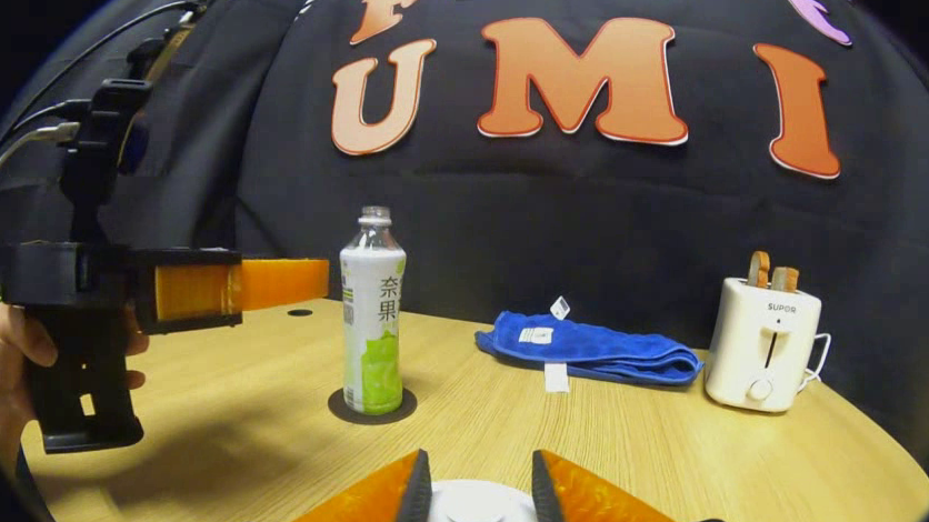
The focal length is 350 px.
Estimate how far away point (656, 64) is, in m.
0.392
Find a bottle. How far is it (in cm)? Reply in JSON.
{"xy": [371, 257], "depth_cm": 28.0}
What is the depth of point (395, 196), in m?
0.635
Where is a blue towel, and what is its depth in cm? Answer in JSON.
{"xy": [603, 354], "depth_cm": 43.3}
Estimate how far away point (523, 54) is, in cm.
47.7
